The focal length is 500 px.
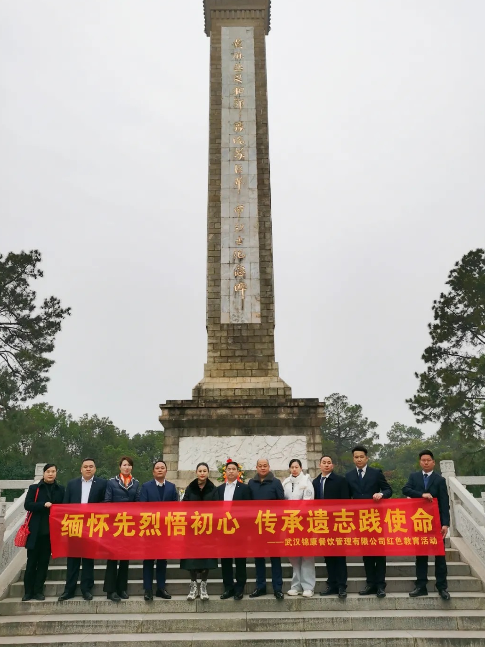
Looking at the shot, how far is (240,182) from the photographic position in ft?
36.5

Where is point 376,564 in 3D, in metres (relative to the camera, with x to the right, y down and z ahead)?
(1.26, 2.27, 4.70)

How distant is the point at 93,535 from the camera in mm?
4693

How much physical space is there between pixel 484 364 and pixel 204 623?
13.9 metres

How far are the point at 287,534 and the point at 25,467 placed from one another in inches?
683

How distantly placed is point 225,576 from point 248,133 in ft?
31.5

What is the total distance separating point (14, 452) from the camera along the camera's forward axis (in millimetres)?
19733

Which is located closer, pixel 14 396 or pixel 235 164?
pixel 235 164

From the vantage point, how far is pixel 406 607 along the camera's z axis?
4.39 m

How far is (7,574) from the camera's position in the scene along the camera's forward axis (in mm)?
4930

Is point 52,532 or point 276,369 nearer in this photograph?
point 52,532

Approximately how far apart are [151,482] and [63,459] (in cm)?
2309

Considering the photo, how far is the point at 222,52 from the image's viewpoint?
12.1m

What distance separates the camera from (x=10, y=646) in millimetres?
3999

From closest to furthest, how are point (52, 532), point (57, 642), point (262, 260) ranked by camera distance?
point (57, 642) → point (52, 532) → point (262, 260)

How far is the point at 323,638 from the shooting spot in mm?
3952

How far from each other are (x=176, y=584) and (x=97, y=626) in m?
0.83

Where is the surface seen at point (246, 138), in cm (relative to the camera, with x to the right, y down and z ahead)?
(8, -426, 1140)

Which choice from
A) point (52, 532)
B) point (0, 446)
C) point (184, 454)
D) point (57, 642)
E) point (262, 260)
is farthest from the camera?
point (0, 446)

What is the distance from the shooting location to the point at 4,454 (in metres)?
18.2

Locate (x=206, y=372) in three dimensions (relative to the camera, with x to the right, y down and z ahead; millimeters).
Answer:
(-708, 964, 9884)

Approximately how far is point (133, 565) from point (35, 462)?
16326 mm

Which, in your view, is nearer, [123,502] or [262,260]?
[123,502]
